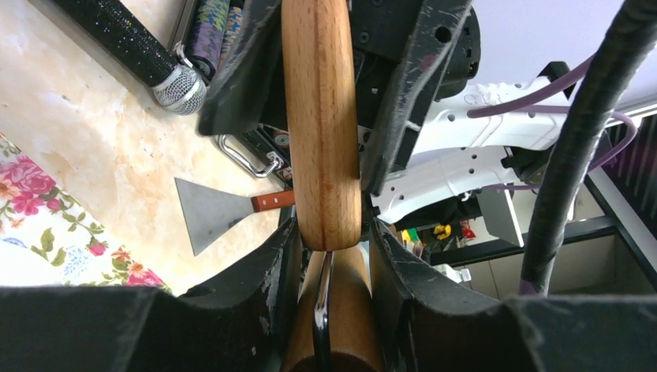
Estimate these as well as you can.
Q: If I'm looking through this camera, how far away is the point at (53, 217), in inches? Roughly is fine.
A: 9 inches
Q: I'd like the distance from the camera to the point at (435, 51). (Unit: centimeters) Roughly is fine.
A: 14 centimeters
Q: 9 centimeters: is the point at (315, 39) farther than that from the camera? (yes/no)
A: Yes
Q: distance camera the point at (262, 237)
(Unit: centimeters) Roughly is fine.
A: 48 centimeters
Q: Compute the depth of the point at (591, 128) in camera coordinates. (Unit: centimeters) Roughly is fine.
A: 9 centimeters
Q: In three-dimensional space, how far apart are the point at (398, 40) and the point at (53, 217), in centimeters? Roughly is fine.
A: 25 centimeters
